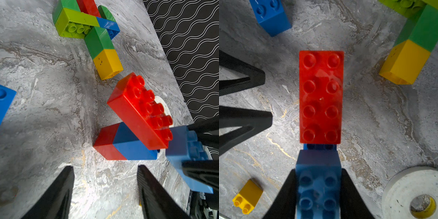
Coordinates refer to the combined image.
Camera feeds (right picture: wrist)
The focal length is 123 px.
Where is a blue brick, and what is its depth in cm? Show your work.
Pixel: (318, 191)
Edge pixels: (297, 181), (340, 181)
Span in the image = 340 - 297 = 43 px
Real span: about 3.0 cm
Depth = focal length * real span / span in the image = 123 * 3.0 / 43 = 8.6 cm
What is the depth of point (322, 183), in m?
0.083
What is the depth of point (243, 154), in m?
0.201
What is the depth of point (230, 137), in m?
0.096
